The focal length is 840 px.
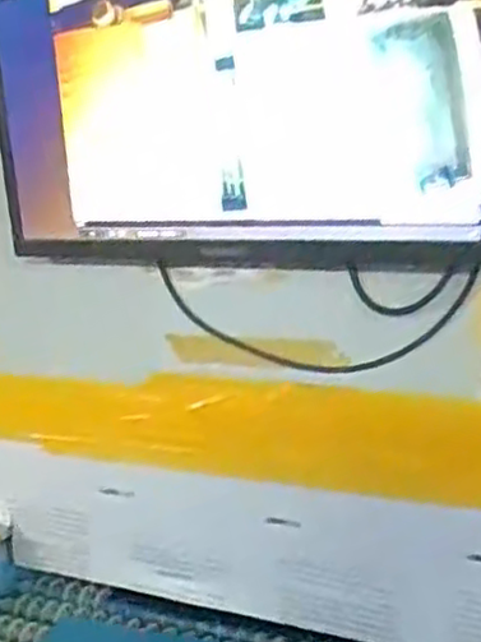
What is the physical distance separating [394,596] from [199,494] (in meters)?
0.246

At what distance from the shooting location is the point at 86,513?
103.2cm

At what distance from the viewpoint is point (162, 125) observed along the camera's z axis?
2.847 ft

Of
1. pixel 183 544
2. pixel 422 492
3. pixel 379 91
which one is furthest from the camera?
pixel 183 544

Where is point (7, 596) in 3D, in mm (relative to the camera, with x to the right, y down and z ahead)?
(-296, 348, 1012)

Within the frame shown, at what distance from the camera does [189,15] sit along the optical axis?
32.60 inches

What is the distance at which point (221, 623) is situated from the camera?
37.37 inches

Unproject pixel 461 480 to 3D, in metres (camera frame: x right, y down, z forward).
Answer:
(0.222, 0.161, 0.850)

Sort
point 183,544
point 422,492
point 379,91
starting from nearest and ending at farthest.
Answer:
point 379,91, point 422,492, point 183,544

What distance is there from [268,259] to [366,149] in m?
0.140

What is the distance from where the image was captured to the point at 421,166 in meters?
0.768

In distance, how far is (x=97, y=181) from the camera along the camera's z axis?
913mm

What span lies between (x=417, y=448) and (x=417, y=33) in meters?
0.383

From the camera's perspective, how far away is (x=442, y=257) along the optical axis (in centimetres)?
79.9

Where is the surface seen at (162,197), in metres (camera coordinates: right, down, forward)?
(-0.080, -0.124, 0.882)

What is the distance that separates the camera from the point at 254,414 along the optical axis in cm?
92.4

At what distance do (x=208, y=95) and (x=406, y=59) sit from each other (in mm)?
186

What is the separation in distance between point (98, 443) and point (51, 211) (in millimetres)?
279

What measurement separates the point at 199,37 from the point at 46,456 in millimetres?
527

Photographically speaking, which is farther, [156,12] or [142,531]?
[142,531]

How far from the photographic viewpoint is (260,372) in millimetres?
913

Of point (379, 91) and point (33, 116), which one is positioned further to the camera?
point (33, 116)
